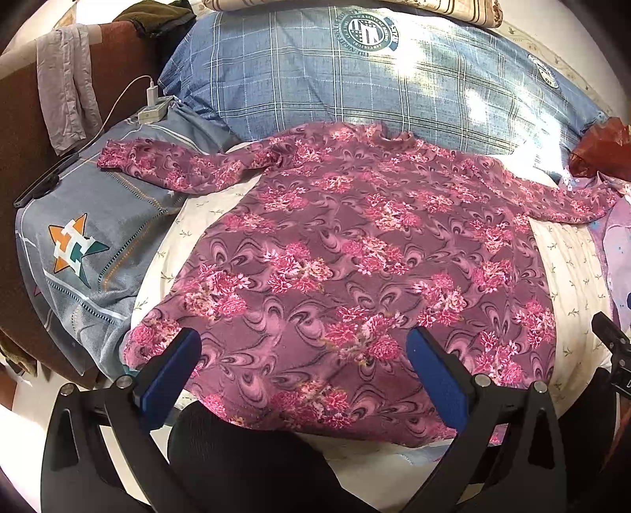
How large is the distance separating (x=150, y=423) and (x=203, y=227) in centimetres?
28.4

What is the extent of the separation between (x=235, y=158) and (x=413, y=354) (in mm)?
390

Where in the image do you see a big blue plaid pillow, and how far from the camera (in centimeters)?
(355,70), 41.5 centimeters

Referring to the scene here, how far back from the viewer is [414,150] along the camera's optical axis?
0.413m

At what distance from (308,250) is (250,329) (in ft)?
0.308

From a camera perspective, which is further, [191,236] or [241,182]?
[241,182]

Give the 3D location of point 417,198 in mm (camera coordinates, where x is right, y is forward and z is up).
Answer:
(149, 290, 78)

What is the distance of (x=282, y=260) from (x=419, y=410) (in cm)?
17.9

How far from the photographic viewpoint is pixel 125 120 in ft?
1.254

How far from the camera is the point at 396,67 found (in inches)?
15.52

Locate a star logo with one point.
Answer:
(79,244)

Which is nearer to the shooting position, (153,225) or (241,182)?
(153,225)

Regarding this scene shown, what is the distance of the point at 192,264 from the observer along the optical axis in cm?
22.8

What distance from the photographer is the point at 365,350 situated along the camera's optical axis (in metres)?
0.175

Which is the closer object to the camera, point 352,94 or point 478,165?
point 478,165

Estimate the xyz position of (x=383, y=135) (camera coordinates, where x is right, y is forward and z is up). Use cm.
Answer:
(15.9, 43.2, 24.8)

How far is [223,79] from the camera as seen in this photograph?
441 millimetres

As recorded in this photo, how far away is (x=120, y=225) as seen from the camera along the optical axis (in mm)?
257

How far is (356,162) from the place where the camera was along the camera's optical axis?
0.377 meters
